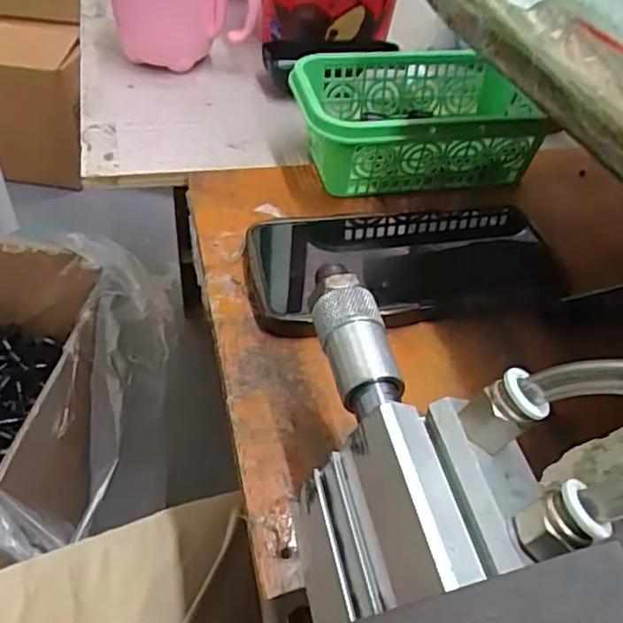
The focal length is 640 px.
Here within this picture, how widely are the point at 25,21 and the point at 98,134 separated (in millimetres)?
1216

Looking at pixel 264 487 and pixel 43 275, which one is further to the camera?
pixel 43 275

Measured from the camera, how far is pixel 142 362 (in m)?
0.594

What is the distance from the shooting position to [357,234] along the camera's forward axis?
40.9 cm

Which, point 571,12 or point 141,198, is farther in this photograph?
point 141,198

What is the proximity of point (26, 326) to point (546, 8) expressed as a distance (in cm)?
74.4

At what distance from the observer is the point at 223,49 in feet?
1.663

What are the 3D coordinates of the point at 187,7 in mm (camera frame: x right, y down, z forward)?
(-93, -227, 476)

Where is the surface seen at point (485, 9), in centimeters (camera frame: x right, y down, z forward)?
(7.7, -13.4, 28.2)

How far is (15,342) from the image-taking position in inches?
31.64

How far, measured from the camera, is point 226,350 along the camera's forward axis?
0.993ft

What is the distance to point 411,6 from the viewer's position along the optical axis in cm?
52.9

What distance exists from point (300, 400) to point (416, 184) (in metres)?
0.180

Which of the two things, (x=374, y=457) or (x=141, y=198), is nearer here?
(x=374, y=457)

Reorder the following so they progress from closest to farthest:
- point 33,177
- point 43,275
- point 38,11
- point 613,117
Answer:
point 613,117
point 43,275
point 38,11
point 33,177

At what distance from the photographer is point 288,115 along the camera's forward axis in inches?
18.23

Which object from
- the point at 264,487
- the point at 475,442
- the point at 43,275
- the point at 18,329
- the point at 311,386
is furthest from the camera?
the point at 18,329

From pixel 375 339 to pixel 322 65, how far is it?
0.246 metres

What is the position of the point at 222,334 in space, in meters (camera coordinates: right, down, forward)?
(-0.043, 0.011, 0.309)

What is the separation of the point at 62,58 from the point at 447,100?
3.611 feet

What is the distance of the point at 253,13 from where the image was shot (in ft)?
1.664

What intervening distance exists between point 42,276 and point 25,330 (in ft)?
0.378

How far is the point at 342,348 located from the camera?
0.224m
